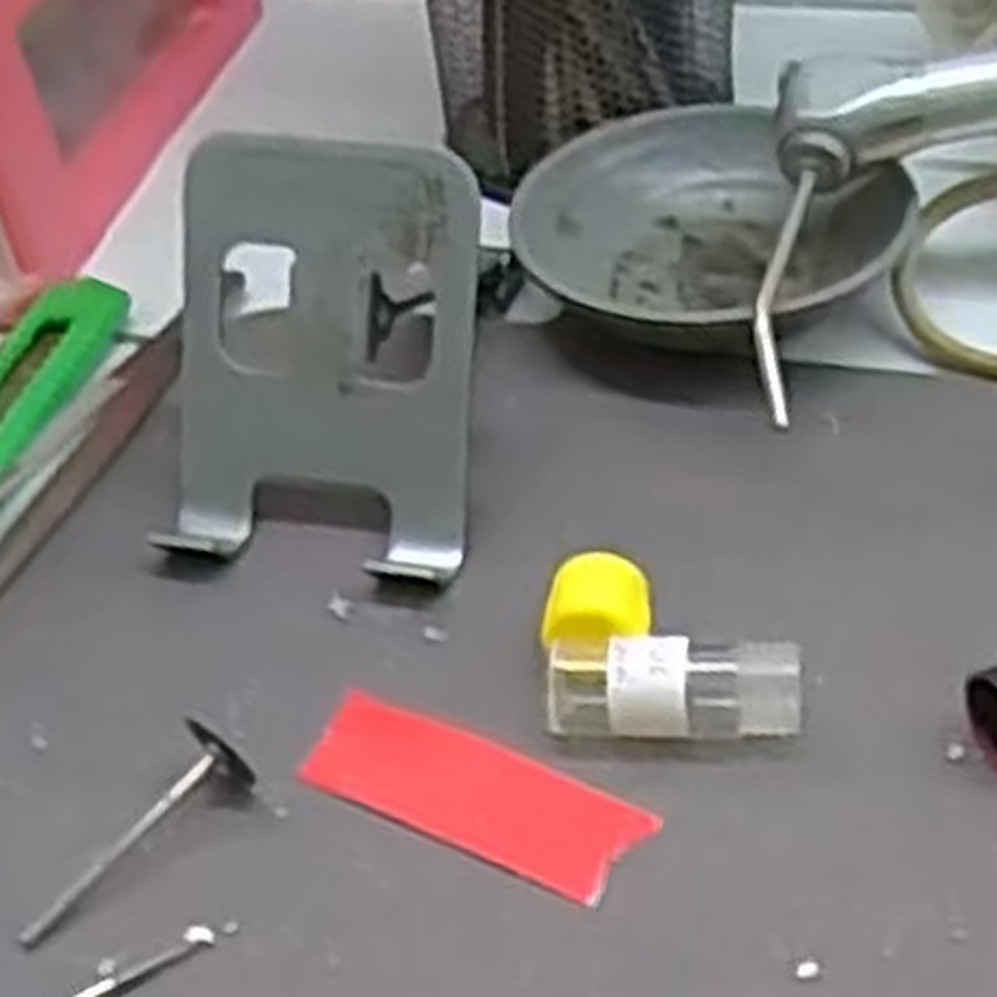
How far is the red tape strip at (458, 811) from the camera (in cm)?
27.9
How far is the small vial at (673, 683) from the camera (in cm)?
28.2
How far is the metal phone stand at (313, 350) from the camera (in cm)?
31.6
